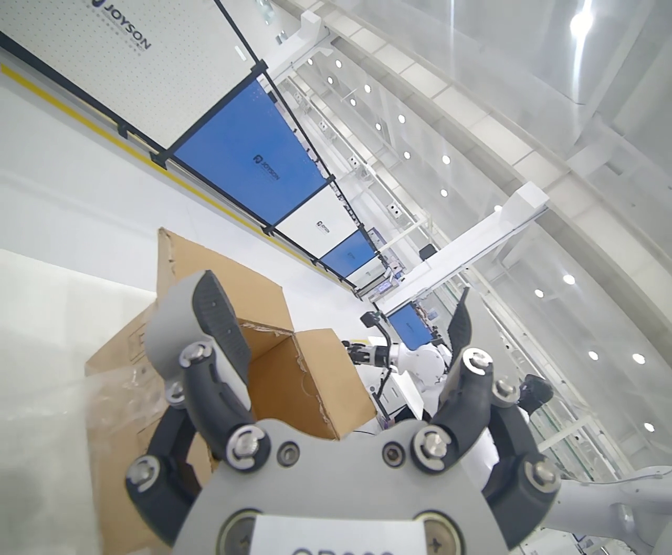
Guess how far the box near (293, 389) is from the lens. Close to 0.50 m.
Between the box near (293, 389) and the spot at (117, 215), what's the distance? Looks like 1.45 m.
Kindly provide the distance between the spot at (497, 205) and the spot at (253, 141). 7.58 m or so.
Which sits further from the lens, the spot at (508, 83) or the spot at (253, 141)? The spot at (508, 83) is further away.
